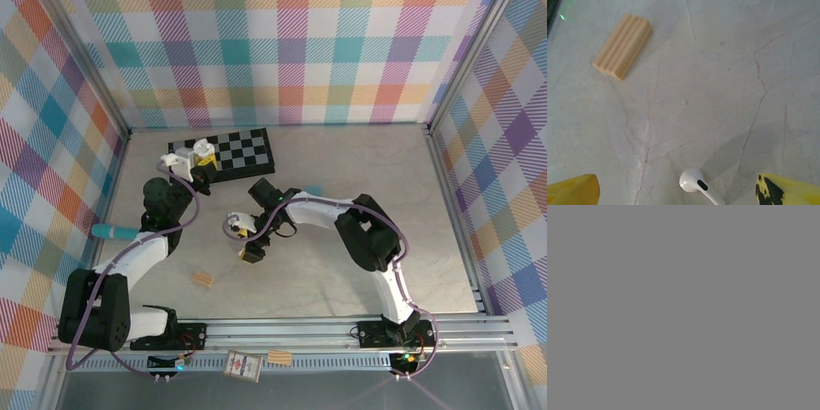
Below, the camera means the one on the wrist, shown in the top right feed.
I'm about to grab the ribbed tan wooden block seen at (623, 45). How wide is it?
[A] 0.8 inches
[B] 2.0 inches
[C] 1.2 inches
C
Taking depth into account, what's the distance between the ribbed tan wooden block seen at (623, 45) and the loose earbud seen at (696, 181)?
[A] 10.9 inches
[B] 7.5 inches
[C] 3.6 inches
[D] 5.2 inches
D
Estimate depth: the ribbed tan wooden block seen at (623, 45).
[A] 1.4 inches
[B] 3.1 inches
[C] 14.7 inches
[D] 6.7 inches
D
